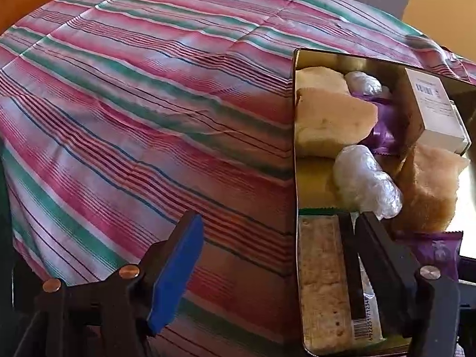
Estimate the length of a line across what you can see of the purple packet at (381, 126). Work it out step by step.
Real size ≈ 5.8 cm
Edges: (376, 96), (386, 155)
Size in the image = √((386 − 376)² + (155 − 96)²) = 60 px
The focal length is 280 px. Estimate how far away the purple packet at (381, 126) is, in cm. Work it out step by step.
Distance from the camera = focal length × real size / size in the image = 280 × 5.8 / 60 = 27.1 cm
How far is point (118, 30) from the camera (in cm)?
36.2
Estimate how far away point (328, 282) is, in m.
0.16
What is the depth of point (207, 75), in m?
0.31
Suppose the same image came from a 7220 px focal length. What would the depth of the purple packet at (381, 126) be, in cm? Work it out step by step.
Distance from the camera = focal length × real size / size in the image = 7220 × 5.8 / 60 = 697.9 cm
